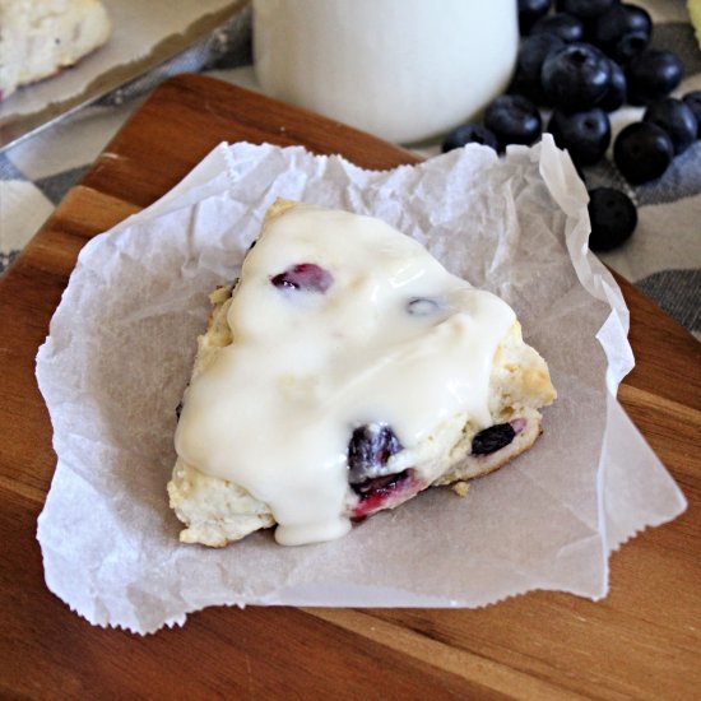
width of the crumpled white paper at 409,543? In cm, please. Reply in plain English.
The estimated width of the crumpled white paper at 409,543 is 13.7 cm.
Can I get the width of the blueberry scone at 344,384? In cm, please. Reply in plain English.
For the blueberry scone at 344,384, the width is 8.7 cm.
Based on this photo, what's the distance between the blueberry scone at 344,384 and the crumpled white paper at 409,543? In cm, please. Reply in plain English.
Measured point to point, the blueberry scone at 344,384 and the crumpled white paper at 409,543 are 3.9 cm apart.
